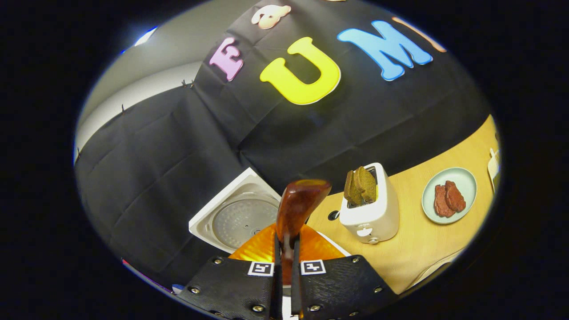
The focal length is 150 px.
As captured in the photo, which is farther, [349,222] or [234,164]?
[234,164]

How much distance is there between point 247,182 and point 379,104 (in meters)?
0.541

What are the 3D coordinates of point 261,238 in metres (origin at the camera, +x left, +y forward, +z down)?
(0.020, 0.102, 0.072)

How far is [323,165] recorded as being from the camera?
2.322ft

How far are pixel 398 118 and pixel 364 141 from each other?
19.3 centimetres

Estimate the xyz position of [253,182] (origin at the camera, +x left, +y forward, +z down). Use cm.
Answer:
(6.6, 28.0, 4.7)

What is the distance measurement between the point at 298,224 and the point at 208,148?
1.050 metres

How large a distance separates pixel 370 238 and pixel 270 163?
0.668 meters

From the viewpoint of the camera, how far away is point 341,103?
494mm

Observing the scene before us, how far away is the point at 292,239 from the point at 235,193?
0.204m

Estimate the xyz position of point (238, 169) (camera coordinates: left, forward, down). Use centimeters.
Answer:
(32.6, 95.8, 5.5)

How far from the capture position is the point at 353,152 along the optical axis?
596mm

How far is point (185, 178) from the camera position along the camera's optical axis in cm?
83.9

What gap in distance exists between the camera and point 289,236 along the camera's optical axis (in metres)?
0.098

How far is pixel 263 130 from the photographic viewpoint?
28.41 inches

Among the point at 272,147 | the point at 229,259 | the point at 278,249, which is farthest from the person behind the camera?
the point at 272,147

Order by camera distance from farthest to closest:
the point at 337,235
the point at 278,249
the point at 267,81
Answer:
the point at 267,81
the point at 337,235
the point at 278,249

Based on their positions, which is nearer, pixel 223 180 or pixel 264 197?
pixel 264 197

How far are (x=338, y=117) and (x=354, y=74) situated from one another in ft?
0.724

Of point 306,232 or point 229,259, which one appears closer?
point 229,259

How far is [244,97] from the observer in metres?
0.653

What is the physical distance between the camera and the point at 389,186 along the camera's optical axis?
31.1 cm

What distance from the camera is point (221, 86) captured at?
0.655 metres
